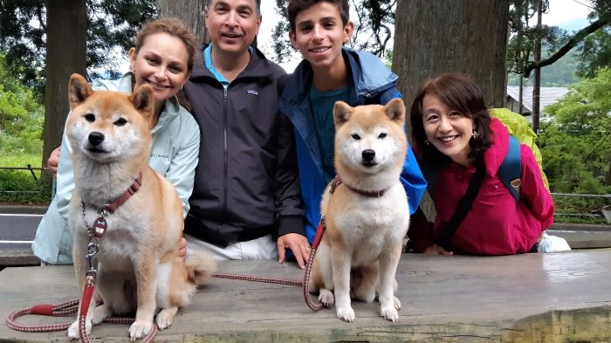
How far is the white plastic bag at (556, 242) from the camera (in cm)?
294.9
